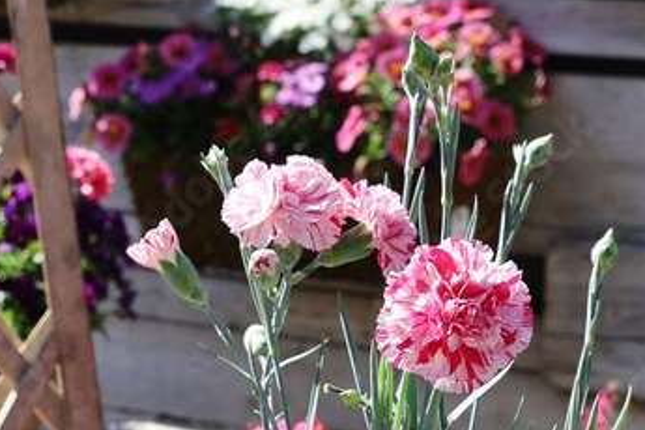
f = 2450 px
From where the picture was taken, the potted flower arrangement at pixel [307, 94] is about 2.43m away.
